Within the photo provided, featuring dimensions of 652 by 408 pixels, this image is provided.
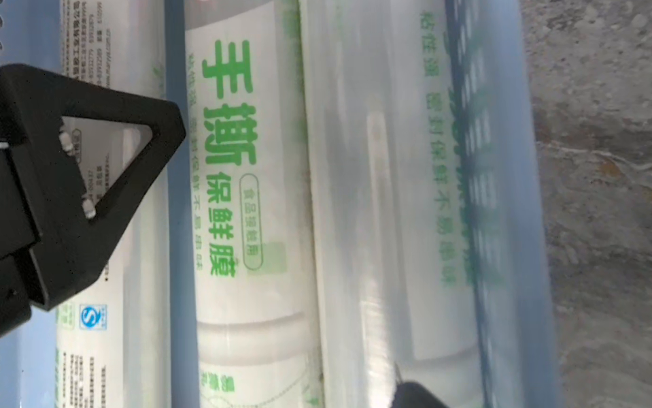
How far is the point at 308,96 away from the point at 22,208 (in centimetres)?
10.5

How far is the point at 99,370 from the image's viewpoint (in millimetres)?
162

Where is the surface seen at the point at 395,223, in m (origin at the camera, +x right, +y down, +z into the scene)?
(0.019, 0.005, 0.157)

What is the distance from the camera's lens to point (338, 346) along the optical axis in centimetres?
16.7

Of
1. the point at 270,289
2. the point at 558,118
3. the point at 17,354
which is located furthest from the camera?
the point at 17,354

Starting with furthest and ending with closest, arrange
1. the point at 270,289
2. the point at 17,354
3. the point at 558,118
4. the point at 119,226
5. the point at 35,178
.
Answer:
the point at 17,354 → the point at 558,118 → the point at 270,289 → the point at 119,226 → the point at 35,178

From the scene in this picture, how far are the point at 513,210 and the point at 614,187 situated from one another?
0.09m

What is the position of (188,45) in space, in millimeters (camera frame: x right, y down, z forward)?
(-55, -60, 174)

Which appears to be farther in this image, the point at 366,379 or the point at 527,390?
the point at 366,379

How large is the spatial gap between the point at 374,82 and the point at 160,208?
0.09m

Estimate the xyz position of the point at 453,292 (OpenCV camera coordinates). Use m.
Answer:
(0.034, 0.024, 0.158)

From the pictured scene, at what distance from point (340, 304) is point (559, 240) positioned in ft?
0.27

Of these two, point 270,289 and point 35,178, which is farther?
point 270,289

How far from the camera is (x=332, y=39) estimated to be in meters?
0.16

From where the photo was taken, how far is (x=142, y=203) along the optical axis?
0.555ft

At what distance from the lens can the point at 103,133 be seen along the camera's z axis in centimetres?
15.6

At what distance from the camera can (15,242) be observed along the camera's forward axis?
11.3 centimetres

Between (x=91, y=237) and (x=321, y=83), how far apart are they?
0.304ft

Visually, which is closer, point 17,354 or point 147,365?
point 147,365

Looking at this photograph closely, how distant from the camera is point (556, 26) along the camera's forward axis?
0.19m

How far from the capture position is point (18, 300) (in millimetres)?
112

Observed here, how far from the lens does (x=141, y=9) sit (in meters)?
0.17
